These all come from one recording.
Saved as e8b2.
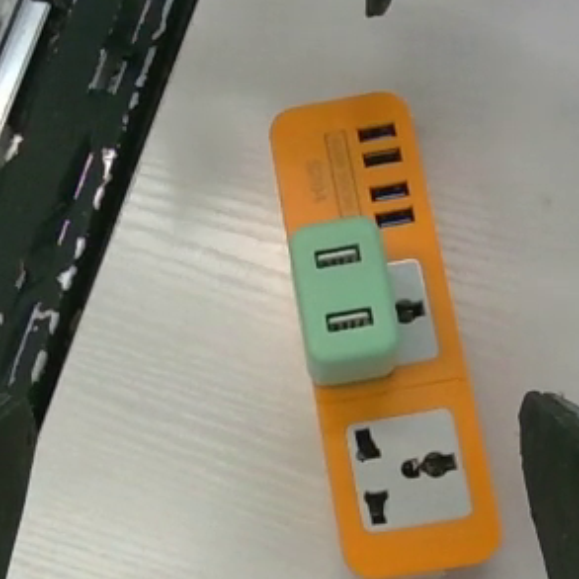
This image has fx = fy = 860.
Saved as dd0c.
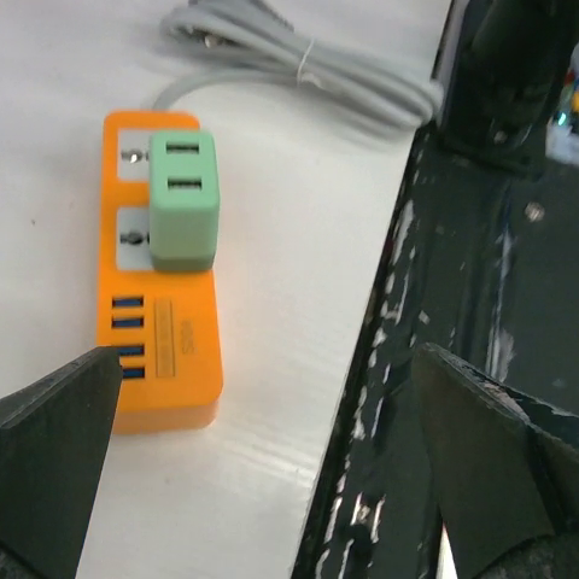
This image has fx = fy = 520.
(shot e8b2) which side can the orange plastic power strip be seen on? Right.
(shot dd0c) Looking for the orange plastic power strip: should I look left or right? Left.
